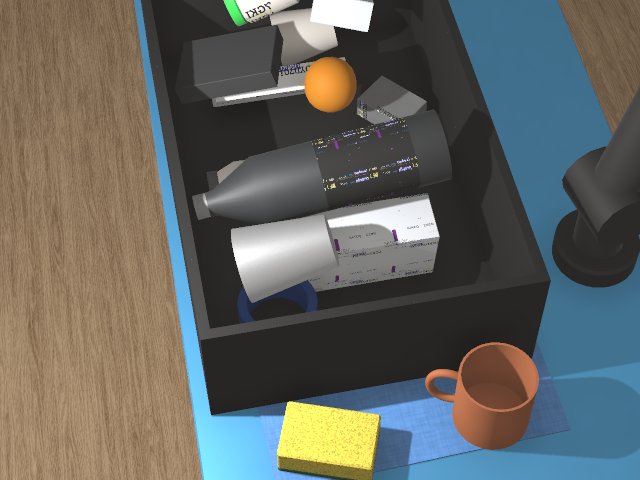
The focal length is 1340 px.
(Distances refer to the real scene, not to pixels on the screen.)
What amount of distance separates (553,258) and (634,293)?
111 mm

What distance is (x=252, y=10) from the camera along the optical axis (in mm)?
1794

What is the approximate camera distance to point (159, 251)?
98.95 inches

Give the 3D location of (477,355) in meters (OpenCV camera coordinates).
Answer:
(0.184, 0.135, 1.569)

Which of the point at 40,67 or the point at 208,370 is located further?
the point at 40,67

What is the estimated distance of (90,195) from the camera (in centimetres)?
259.2

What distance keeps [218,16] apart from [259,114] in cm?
15.2

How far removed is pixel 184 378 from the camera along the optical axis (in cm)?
235.1

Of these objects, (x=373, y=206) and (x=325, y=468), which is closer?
(x=325, y=468)

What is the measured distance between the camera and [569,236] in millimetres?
1724

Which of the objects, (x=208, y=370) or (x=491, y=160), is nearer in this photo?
(x=208, y=370)

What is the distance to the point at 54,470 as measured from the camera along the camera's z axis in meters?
2.247

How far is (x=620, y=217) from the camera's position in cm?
160.7

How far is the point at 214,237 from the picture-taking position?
5.778 ft

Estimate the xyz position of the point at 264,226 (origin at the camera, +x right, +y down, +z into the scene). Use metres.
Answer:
(-0.065, -0.016, 1.580)

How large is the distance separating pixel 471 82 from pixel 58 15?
1433 millimetres

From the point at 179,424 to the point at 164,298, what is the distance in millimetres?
263

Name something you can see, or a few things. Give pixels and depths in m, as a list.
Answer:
- bottle (333, 172): 1.594 m
